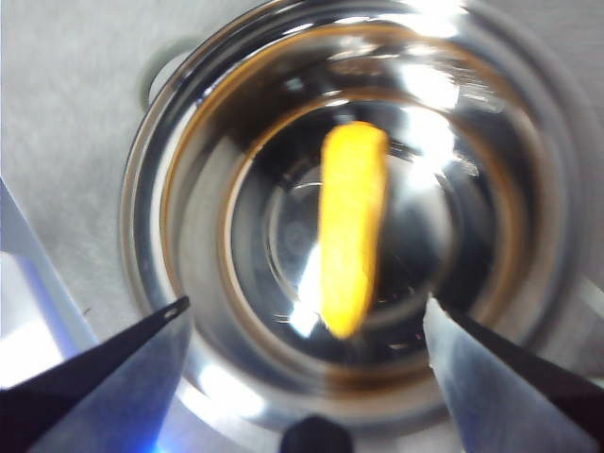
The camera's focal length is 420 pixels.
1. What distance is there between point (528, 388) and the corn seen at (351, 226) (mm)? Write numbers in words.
One hundred seventy-eight millimetres.
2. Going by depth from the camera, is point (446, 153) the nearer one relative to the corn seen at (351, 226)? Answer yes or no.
No.
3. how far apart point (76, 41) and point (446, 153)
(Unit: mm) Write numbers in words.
Four hundred five millimetres.
